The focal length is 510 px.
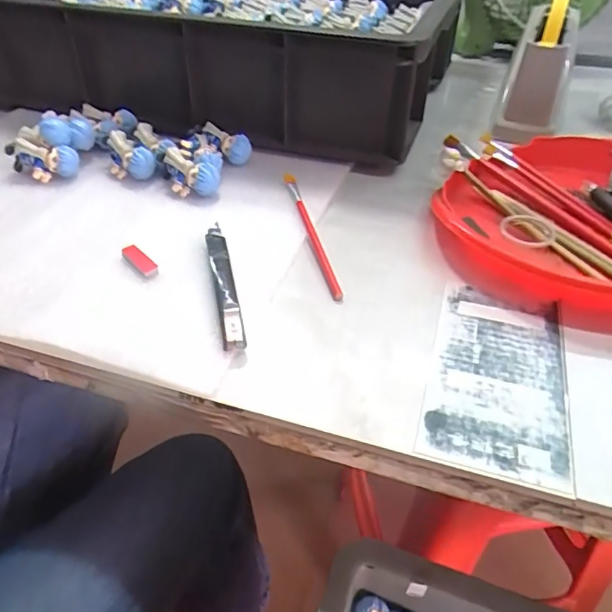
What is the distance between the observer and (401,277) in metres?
0.38

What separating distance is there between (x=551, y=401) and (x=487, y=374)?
0.04 m

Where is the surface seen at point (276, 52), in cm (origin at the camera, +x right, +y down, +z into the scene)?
(-2.6, -22.8, 46.0)

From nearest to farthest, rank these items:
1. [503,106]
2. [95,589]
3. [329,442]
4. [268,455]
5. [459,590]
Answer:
[329,442], [459,590], [95,589], [503,106], [268,455]

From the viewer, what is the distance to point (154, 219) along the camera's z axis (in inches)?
16.87

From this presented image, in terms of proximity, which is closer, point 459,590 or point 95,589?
point 459,590

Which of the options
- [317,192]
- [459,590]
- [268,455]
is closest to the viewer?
[459,590]

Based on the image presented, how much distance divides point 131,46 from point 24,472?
0.43 meters

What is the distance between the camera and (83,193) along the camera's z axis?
1.545ft

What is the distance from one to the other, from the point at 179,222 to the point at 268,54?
0.18 meters

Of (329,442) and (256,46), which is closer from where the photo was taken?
(329,442)

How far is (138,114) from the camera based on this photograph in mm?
551

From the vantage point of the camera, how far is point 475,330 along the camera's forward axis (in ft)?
1.12

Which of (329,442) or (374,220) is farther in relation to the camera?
(374,220)

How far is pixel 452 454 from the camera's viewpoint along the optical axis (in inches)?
10.64

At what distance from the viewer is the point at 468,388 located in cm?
30.4

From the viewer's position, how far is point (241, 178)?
0.49m

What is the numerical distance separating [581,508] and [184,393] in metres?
0.22

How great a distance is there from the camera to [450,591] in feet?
1.16

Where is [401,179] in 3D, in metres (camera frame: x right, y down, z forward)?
(0.095, -0.126, 0.506)

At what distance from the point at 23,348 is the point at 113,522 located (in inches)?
10.17

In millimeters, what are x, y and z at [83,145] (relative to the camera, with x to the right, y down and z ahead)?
(-222, -161, 511)

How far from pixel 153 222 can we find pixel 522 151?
1.233 feet
